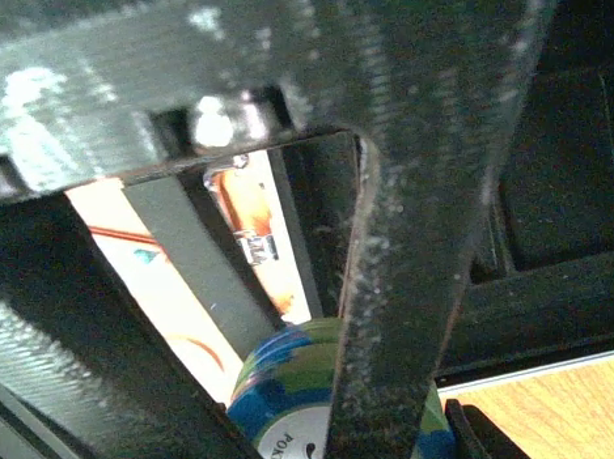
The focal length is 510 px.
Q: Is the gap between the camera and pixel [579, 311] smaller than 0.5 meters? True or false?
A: True.
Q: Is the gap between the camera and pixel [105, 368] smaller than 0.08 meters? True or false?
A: True.
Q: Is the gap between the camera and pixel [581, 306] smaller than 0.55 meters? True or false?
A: True.
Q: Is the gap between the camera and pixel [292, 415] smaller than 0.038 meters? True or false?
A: False.
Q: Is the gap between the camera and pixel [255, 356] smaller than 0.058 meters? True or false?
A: False.
